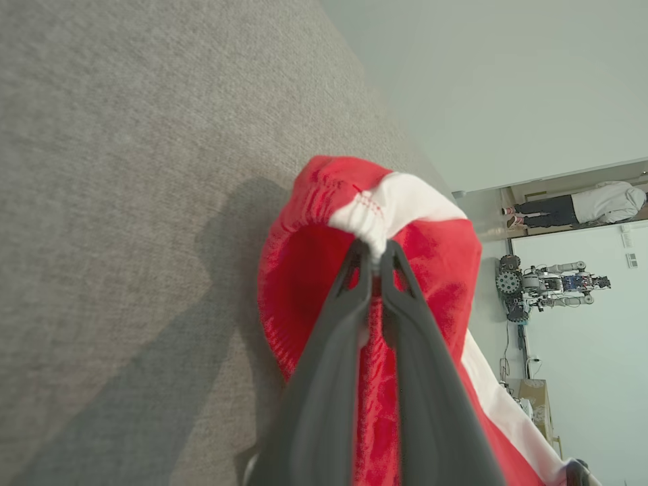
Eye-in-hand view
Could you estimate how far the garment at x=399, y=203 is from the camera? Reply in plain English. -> About 10 centimeters from the camera.
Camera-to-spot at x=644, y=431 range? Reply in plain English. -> 234 centimeters or so.
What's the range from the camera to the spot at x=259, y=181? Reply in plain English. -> I'd estimate 13 centimeters.
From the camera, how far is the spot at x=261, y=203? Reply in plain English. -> About 13 centimeters from the camera.
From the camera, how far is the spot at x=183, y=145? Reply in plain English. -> Estimated at 11 centimeters.
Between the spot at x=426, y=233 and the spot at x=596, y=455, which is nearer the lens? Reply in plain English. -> the spot at x=426, y=233
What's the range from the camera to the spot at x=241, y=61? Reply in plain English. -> About 13 centimeters from the camera.
